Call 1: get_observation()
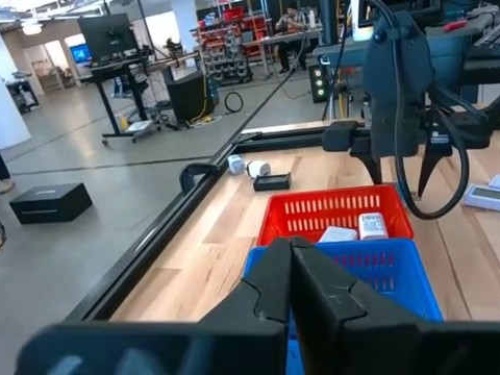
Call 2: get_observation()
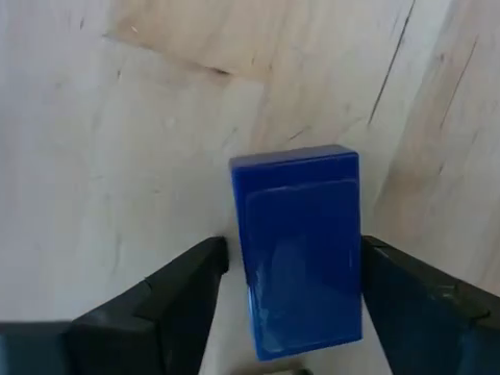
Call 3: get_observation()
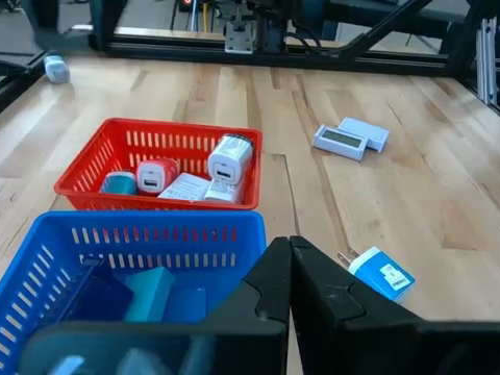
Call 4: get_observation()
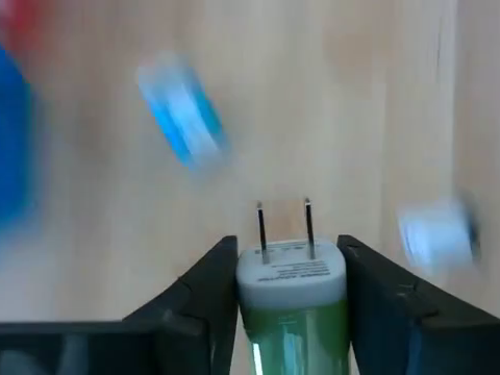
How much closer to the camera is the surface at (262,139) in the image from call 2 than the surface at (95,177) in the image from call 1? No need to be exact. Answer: 310 cm
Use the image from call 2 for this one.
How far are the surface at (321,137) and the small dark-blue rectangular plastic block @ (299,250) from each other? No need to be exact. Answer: 3 cm
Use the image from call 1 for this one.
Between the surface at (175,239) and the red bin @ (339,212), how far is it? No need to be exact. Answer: 24 cm
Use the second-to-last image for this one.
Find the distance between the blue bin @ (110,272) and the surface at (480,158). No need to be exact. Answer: 45 cm
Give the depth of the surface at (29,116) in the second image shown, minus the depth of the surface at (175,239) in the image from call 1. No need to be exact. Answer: -41 cm
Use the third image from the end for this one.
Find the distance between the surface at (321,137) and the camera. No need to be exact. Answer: 9 cm
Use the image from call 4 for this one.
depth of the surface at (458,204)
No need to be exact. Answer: 21 cm
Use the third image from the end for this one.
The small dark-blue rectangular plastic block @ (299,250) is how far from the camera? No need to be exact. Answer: 8 cm
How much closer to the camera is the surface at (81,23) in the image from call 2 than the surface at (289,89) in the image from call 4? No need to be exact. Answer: 13 cm
